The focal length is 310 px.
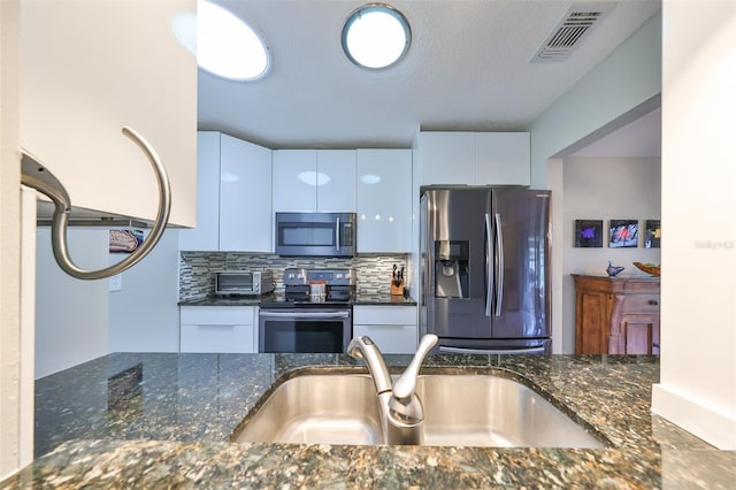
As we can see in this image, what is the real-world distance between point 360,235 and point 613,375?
2.15 meters

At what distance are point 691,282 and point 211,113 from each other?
2.74 metres

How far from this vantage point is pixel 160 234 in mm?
445

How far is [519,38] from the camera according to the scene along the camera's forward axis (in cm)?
153

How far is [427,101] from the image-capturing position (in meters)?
2.14

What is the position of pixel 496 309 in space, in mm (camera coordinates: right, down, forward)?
(891, 451, 2143)

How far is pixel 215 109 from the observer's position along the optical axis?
7.50ft

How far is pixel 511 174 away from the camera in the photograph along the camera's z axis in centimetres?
253

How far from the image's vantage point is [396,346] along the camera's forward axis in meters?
2.51

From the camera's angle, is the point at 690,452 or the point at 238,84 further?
the point at 238,84

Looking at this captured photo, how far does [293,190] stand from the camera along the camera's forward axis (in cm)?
287

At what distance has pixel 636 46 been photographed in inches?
58.2

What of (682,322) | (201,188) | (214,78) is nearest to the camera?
(682,322)

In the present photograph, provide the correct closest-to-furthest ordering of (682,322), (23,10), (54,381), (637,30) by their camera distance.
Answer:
(23,10), (682,322), (54,381), (637,30)

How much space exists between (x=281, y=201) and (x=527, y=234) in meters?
2.07

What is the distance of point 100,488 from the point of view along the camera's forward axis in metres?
0.34

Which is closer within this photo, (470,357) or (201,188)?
(470,357)

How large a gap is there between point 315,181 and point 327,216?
36cm

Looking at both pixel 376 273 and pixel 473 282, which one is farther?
pixel 376 273

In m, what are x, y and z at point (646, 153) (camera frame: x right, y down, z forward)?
(2.81, -0.92, 3.11)

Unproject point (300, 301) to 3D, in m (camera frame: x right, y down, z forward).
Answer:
(-0.56, 0.47, 2.55)

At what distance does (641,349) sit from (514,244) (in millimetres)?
1504

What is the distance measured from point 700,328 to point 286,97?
88.2 inches
